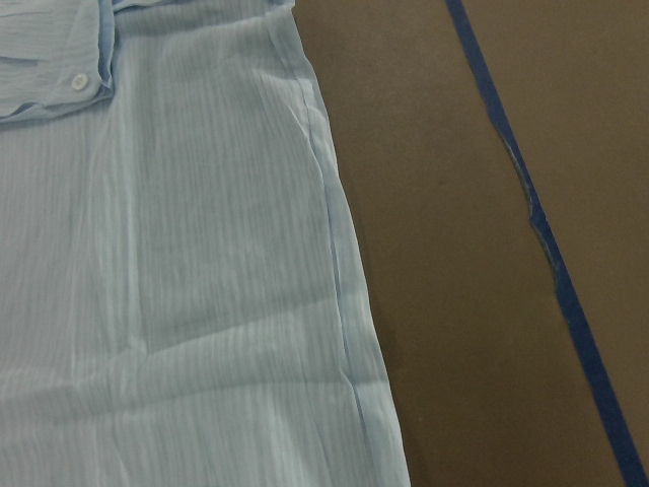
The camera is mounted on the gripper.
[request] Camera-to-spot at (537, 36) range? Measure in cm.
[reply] 28.5 cm
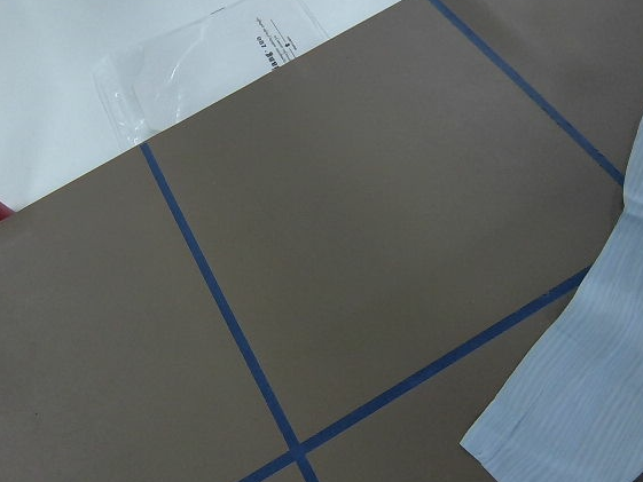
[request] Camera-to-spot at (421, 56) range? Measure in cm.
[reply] 63.3 cm
